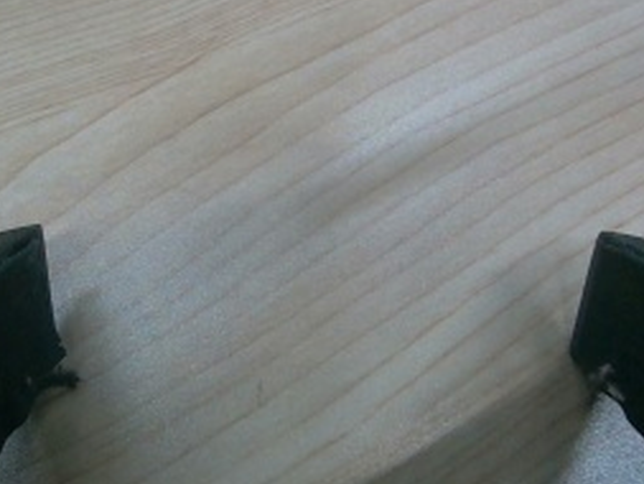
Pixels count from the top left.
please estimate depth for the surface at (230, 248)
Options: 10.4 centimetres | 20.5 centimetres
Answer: 10.4 centimetres
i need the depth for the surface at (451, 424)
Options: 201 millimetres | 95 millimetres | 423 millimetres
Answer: 95 millimetres
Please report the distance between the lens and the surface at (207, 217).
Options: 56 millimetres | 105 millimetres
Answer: 105 millimetres
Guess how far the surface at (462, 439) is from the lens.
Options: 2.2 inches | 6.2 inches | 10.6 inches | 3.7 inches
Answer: 3.7 inches
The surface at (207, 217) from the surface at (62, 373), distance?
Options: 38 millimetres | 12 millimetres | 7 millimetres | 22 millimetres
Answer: 38 millimetres
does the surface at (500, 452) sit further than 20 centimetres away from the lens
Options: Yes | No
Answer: No
